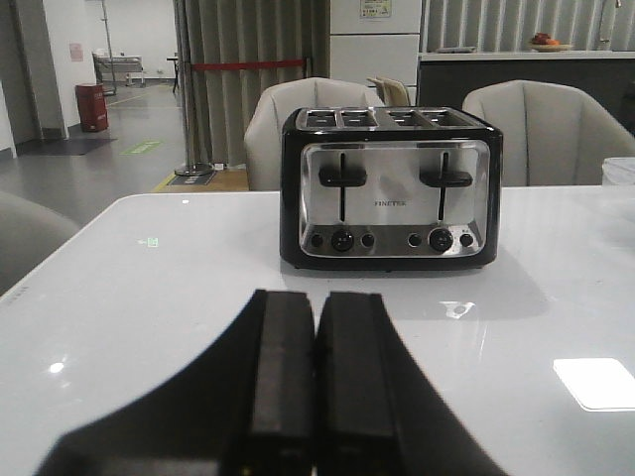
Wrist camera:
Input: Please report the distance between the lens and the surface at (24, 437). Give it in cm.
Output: It's roughly 35.1 centimeters from the lens.
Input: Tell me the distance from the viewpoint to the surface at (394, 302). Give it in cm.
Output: About 52.9 centimeters from the camera.
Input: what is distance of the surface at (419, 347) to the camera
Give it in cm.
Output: 45.0 centimeters from the camera.
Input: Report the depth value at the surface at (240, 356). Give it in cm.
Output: Somewhere near 8.7 centimeters.
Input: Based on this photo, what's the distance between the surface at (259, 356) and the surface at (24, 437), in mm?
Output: Estimated: 357 millimeters.
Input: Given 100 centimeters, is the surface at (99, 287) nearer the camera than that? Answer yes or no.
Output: Yes
